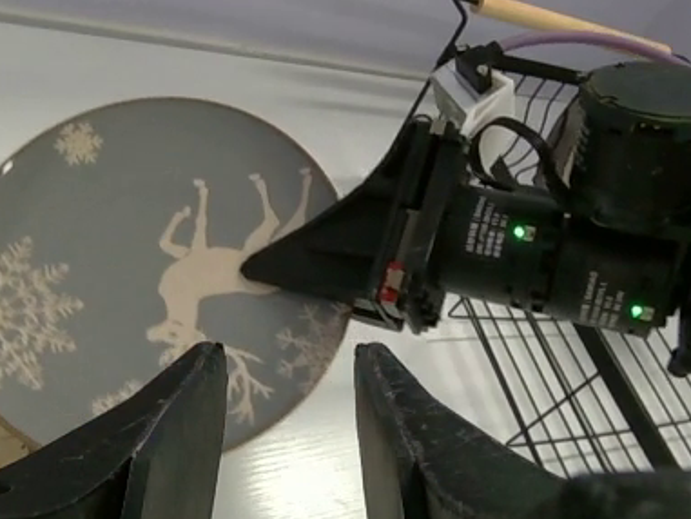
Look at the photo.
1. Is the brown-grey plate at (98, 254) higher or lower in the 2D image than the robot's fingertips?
higher
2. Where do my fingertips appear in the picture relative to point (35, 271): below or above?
below
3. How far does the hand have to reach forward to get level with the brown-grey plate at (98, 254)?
about 17 cm
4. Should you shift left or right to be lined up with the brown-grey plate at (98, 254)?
left
